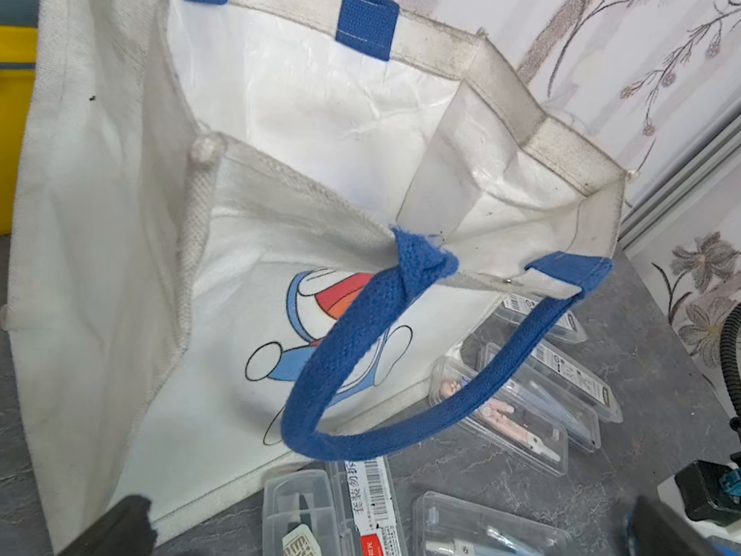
Would a 4 inches forward shift leave the gripper's fingertips beyond the canvas bag at [273, 198]?
A. No B. Yes
Answer: B
Does the canvas bag at [273, 198] have to be shifted right or left in the frame to come in line with the gripper?
A. left B. right
Answer: B
